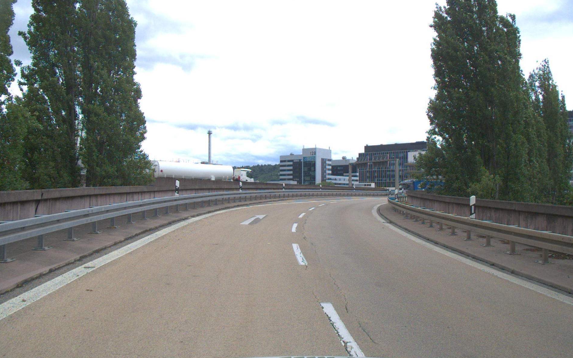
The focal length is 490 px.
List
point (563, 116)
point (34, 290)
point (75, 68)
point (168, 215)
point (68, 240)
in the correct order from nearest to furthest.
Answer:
point (34, 290) → point (68, 240) → point (168, 215) → point (75, 68) → point (563, 116)

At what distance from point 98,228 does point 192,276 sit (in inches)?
208

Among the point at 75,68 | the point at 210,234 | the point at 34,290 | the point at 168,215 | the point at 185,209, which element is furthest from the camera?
the point at 75,68

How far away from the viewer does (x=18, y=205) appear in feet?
33.0

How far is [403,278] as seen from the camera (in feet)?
26.6

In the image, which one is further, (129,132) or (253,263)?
(129,132)

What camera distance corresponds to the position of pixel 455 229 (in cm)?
1494

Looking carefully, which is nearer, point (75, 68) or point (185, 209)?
point (185, 209)

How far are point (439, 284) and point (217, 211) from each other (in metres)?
15.6

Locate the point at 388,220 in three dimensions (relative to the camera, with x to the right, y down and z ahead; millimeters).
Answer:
(4661, 1783, 22080)

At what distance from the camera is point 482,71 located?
1018 inches

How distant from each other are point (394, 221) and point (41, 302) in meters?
16.9

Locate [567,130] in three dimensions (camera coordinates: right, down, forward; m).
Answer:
(37.75, -6.16, 65.02)

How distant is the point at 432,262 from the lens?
10046 mm

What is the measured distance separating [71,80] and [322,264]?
2511 cm

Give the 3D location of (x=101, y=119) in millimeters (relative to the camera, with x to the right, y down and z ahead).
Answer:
(-10831, -3317, 28607)

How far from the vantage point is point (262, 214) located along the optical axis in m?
21.7

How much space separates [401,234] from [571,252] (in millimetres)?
7293

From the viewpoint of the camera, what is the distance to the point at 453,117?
2663cm

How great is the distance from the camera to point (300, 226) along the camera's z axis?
1696 cm

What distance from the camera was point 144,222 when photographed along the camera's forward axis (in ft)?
49.0

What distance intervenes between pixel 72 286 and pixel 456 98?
2366 centimetres

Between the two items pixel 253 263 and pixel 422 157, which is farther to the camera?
pixel 422 157
